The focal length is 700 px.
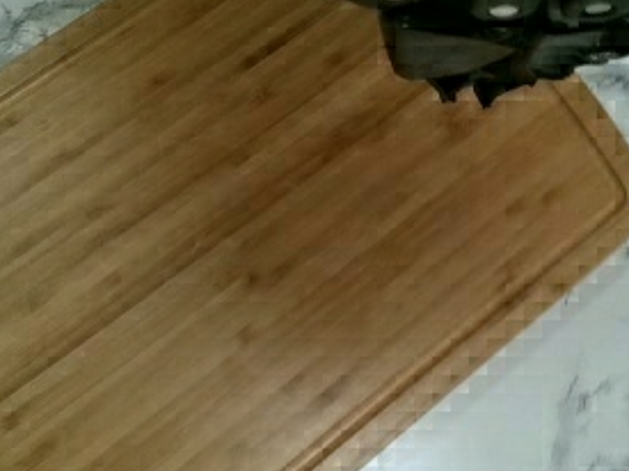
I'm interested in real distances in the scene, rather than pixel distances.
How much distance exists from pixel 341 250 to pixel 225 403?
0.099 meters

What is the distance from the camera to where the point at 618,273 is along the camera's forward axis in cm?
38.9

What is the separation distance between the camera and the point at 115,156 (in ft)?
1.302

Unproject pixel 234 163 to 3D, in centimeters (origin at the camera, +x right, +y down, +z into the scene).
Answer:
(-4.4, -4.0, 39.4)

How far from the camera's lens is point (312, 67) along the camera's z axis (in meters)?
0.407

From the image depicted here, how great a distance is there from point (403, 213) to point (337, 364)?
0.292 feet

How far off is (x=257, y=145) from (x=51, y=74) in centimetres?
12.7

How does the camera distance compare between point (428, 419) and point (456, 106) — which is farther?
point (456, 106)

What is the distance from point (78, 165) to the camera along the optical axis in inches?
15.60

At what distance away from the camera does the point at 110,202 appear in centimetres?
39.0

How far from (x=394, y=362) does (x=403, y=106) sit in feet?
0.473

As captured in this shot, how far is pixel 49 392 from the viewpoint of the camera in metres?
0.365

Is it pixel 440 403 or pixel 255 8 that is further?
pixel 255 8

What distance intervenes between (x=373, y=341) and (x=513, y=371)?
77 millimetres

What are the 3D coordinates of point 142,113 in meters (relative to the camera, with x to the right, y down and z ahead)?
(-0.097, -0.069, 0.403)

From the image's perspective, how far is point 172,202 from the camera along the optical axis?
15.32 inches

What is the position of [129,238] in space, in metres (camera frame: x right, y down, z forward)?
(-0.100, 0.002, 0.385)

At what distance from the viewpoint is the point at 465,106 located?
1.310ft

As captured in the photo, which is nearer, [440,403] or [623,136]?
[440,403]

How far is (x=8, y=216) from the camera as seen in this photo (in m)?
0.390

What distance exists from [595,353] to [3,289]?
0.317m
